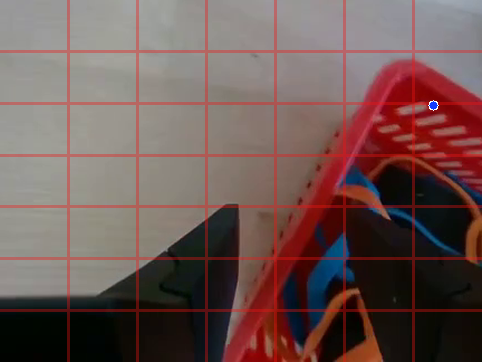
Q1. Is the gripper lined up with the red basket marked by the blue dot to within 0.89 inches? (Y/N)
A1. N

